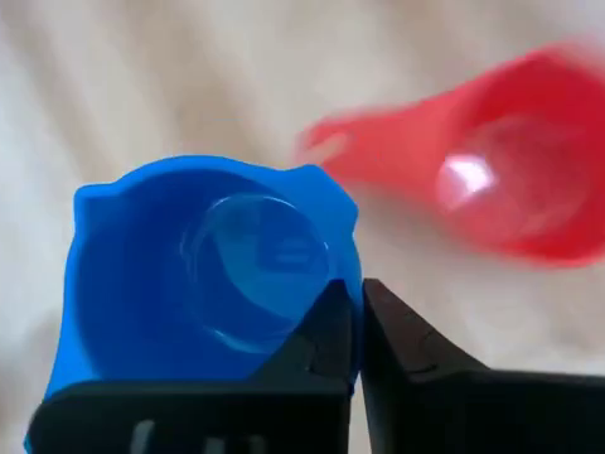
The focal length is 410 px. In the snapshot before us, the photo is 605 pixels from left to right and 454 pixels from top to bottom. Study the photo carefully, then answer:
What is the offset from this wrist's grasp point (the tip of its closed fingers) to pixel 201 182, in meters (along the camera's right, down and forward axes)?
(-0.039, -0.031, 0.001)

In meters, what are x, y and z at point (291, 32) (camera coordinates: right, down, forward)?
(-0.006, -0.108, 0.227)

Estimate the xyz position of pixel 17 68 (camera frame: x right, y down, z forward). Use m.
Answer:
(-0.173, -0.096, 0.247)

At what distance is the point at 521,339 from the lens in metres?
0.202

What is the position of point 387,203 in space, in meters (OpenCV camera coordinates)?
(0.045, -0.012, 0.215)

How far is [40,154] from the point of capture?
241 mm

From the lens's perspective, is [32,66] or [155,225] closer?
[155,225]

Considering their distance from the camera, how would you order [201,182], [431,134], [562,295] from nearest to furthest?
1. [201,182]
2. [431,134]
3. [562,295]

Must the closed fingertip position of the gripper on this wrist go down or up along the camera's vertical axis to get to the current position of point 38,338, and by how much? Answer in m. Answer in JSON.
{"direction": "down", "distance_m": 0.045}

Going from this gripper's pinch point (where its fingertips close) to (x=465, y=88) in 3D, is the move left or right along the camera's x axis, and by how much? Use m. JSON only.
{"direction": "right", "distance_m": 0.052}

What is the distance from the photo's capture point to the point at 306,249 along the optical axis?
12.1 cm

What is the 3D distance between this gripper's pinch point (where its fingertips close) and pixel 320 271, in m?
0.014

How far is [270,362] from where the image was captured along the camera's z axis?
0.209ft

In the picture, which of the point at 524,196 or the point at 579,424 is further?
the point at 524,196

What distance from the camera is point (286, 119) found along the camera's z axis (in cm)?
22.4

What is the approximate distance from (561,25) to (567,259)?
136mm

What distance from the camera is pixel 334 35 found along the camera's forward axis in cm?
22.4

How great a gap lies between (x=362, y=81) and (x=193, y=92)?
0.095 meters

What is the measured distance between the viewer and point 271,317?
125 millimetres

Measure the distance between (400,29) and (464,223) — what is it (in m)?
0.110

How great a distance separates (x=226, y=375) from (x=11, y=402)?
0.198 metres

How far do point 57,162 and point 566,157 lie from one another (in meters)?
0.275

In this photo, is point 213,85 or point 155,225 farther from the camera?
point 213,85

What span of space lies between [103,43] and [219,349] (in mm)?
209

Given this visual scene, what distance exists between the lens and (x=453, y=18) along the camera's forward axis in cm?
21.7

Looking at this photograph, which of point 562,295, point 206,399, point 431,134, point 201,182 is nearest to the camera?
point 206,399

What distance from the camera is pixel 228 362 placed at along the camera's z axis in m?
0.118
